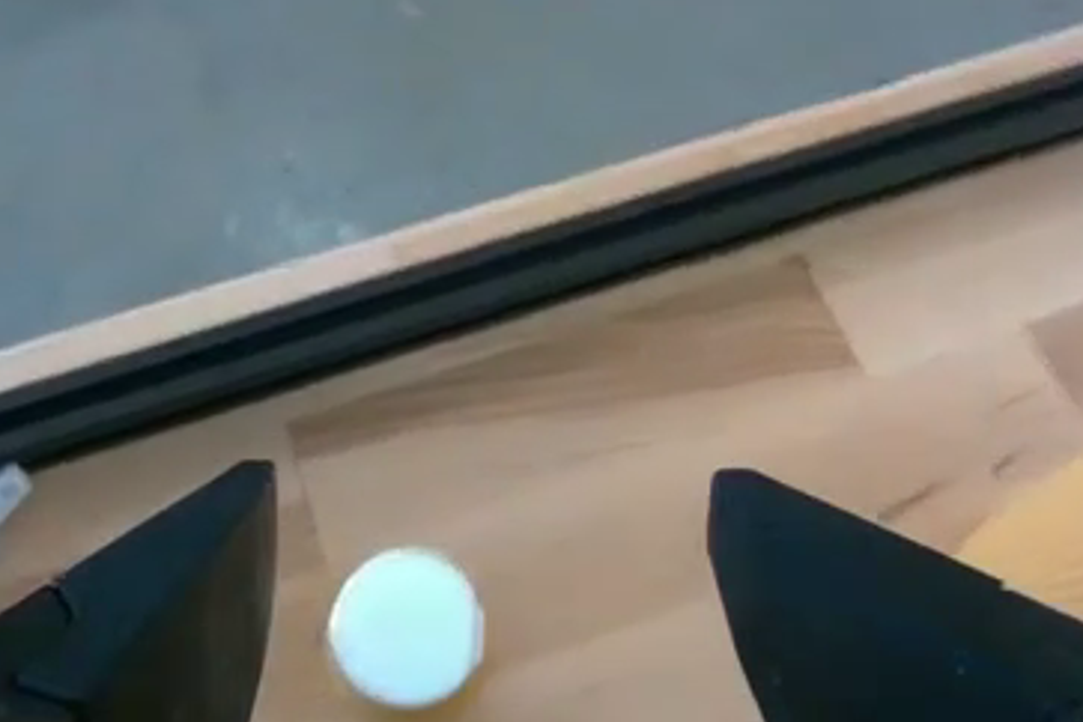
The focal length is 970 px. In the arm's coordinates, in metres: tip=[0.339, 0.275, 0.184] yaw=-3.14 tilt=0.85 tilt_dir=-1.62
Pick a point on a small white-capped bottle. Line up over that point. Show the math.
Small white-capped bottle: pixel (407, 628)
Where the gripper would land: (448, 631)
Gap right in the image ≈ -0.007 m
Gap up in the image ≈ 0.000 m
Image right, in the arm's axes = (cos(yaw), sin(yaw)) = (cos(-3.14), sin(-3.14)) = (-1.000, -0.002)
Image up, in the arm's axes = (-sin(yaw), cos(yaw)) = (0.002, -1.000)
Move = gap right × image right + gap up × image up = -0.007 × (-1.000, -0.002) + 0.000 × (0.002, -1.000) = (0.007, 0.000) m
Goal = tip + move = (0.339, 0.275) + (0.007, 0.000) = (0.346, 0.275) m
Distance to move = √(0.007² + 0.000²) = 0.007 m
Lined up before moving (within 0.02 m)? 0.007 < 0.02, so yes
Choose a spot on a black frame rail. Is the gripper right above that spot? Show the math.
Black frame rail: pixel (431, 299)
Where the gripper would land: (448, 631)
Gap right in the image ≈ 0.003 m
Gap up in the image ≈ 0.110 m
Image right, in the arm's axes = (cos(yaw), sin(yaw)) = (cos(-3.14), sin(-3.14)) = (-1.000, -0.002)
Image up, in the arm's axes = (-sin(yaw), cos(yaw)) = (0.002, -1.000)
Move = gap right × image right + gap up × image up = 0.003 × (-1.000, -0.002) + 0.110 × (0.002, -1.000) = (-0.003, -0.110) m
Goal = tip + move = (0.339, 0.275) + (-0.003, -0.110) = (0.336, 0.165) m
Distance to move = √((-0.003)² + (-0.110)²) = 0.110 m
Lined up (within 0.02 m)? 0.110 ≥ 0.02, so no
